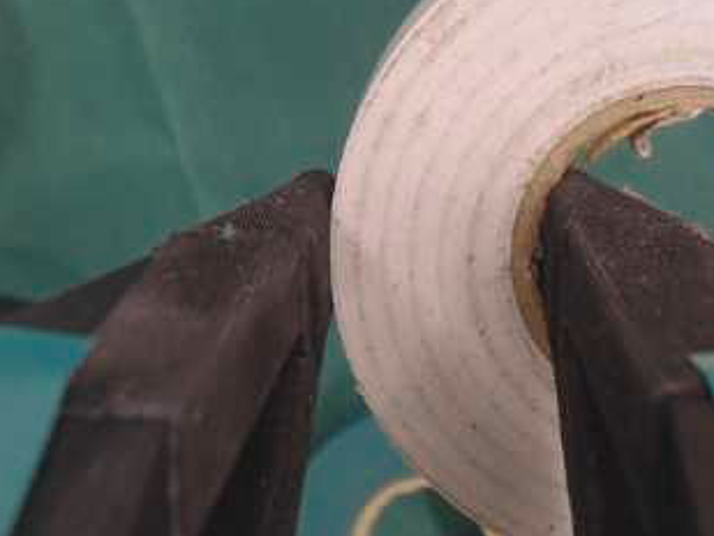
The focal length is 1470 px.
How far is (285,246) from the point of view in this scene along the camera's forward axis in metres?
0.131

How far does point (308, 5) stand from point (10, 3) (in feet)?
0.234

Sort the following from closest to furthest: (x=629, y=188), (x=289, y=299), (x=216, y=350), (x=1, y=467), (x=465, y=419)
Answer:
(x=1, y=467)
(x=216, y=350)
(x=289, y=299)
(x=465, y=419)
(x=629, y=188)

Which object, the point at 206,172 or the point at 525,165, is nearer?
the point at 525,165

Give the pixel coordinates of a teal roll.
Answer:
(405, 534)

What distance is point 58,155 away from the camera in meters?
0.356

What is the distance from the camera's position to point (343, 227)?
0.151 metres

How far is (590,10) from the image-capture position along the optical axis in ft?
0.463

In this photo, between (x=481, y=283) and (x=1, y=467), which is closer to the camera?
(x=1, y=467)

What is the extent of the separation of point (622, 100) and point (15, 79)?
23.8 cm

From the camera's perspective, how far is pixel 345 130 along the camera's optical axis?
0.351 meters

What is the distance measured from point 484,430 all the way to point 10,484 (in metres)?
0.081

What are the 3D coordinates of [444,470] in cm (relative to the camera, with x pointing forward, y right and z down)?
(15.9, 0.9, 2.2)

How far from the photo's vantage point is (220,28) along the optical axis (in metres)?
0.348

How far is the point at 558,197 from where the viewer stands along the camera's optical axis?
5.92 inches

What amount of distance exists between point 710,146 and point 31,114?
163 millimetres

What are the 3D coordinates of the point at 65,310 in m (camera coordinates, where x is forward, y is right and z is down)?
(0.112, -0.022, 0.003)

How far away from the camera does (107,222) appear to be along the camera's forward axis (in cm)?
35.9
